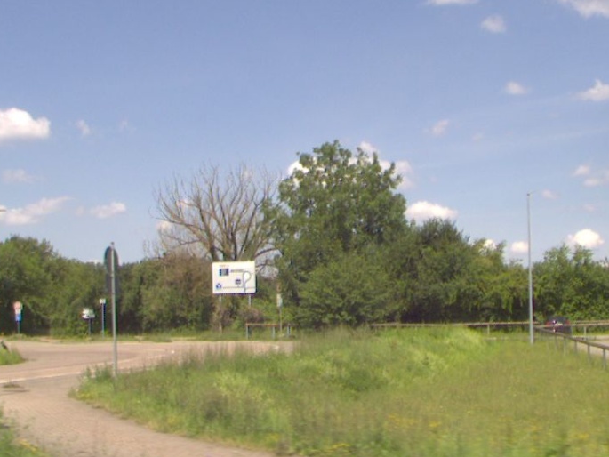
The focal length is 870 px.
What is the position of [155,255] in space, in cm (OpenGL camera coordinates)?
(-1307, -233, -7638)

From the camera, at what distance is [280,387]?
69.7ft

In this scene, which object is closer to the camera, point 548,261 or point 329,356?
point 329,356

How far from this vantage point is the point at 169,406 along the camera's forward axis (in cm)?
1499

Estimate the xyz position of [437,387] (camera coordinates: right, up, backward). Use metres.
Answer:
(3.91, -4.46, -25.25)

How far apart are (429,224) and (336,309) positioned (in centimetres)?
2753

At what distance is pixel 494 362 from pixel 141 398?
68.7 feet

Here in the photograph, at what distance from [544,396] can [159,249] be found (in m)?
57.8

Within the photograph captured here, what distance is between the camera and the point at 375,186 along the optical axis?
71771mm

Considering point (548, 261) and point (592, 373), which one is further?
point (548, 261)

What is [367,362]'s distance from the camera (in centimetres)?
2620

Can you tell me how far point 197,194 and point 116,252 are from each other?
195ft

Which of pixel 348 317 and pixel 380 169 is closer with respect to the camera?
pixel 348 317

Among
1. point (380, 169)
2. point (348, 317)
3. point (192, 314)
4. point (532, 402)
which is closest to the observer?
point (532, 402)

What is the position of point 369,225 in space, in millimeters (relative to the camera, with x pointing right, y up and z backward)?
(5452, 203, -73049)

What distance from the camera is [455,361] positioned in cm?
3275

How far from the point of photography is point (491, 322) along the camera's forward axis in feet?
214

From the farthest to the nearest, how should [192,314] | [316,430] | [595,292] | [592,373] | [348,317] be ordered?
[192,314], [595,292], [348,317], [592,373], [316,430]

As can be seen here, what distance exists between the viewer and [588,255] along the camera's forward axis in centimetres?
6440

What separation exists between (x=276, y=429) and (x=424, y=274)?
55.8 metres

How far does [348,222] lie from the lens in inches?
2677

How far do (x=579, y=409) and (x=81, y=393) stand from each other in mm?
11659

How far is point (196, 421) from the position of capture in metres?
13.0
